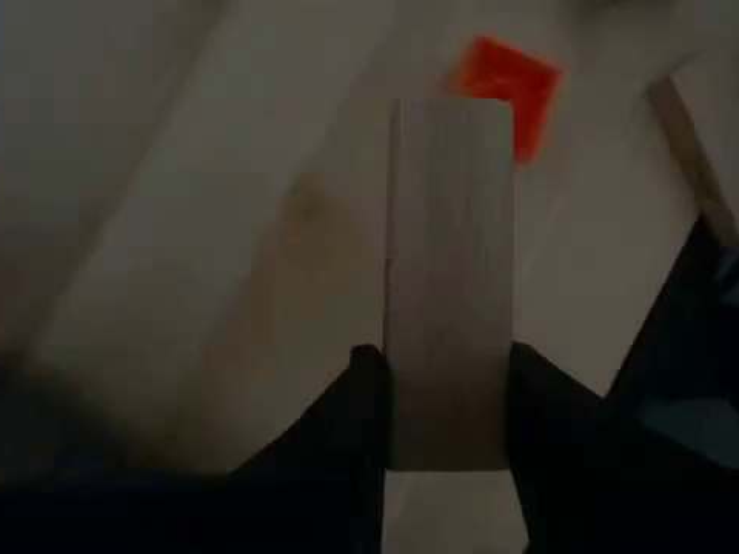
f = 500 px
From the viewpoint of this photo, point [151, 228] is 16.8 cm away.
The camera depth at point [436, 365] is 9.6 cm.
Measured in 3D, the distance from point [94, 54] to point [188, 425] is 12.4 cm.
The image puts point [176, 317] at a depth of 17.1 cm.
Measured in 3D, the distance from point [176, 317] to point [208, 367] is 2.0 cm.
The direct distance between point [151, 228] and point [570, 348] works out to 16.1 cm.
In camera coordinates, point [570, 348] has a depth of 19.6 cm.
